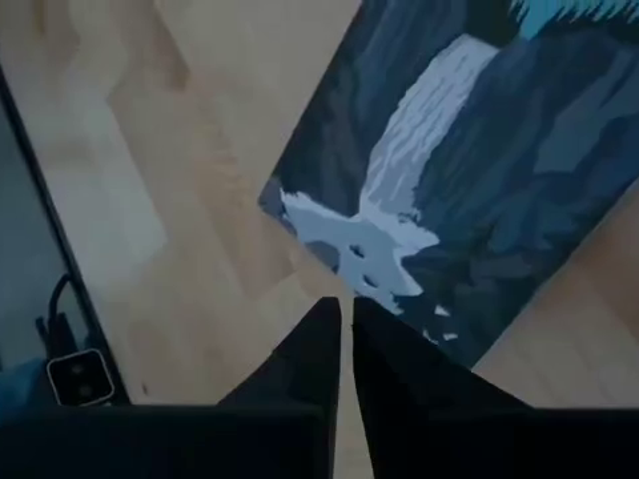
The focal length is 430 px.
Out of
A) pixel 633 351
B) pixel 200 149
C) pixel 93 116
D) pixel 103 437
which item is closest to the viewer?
pixel 103 437

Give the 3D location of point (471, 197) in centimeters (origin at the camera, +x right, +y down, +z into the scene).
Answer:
(7.2, -2.0, 20.8)

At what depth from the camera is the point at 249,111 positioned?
279 mm

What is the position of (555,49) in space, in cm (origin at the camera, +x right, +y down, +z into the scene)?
(10.2, -8.2, 19.0)

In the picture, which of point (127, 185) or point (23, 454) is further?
point (127, 185)

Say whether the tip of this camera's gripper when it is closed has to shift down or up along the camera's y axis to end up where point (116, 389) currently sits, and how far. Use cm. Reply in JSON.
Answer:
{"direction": "down", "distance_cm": 10.4}

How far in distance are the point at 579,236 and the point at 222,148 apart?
0.696 ft

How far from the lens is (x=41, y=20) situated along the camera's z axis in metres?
0.396

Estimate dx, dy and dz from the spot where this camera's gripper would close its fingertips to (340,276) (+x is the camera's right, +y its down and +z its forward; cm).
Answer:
(0.5, 0.2, 13.8)

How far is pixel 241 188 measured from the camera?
0.284 meters

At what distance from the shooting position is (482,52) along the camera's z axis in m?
0.205

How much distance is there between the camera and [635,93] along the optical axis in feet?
0.582

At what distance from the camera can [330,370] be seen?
69 millimetres

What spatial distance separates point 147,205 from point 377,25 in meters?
0.212

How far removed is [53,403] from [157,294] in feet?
0.360

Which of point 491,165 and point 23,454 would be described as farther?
point 491,165

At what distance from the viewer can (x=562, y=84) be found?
189 millimetres

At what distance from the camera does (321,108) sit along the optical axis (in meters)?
0.248

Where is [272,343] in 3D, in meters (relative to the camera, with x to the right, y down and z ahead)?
(-0.030, 0.067, 0.277)

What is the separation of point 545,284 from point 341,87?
0.144m

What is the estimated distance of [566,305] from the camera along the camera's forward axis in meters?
0.195

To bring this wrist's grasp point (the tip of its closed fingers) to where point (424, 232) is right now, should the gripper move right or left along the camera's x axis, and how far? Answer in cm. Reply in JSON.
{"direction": "right", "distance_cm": 4.5}

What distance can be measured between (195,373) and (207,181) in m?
0.139

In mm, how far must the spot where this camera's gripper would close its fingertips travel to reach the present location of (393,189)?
131

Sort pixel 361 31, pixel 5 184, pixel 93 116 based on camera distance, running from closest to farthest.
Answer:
pixel 361 31 → pixel 93 116 → pixel 5 184

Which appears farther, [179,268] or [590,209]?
[179,268]

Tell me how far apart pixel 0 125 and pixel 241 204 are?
342mm
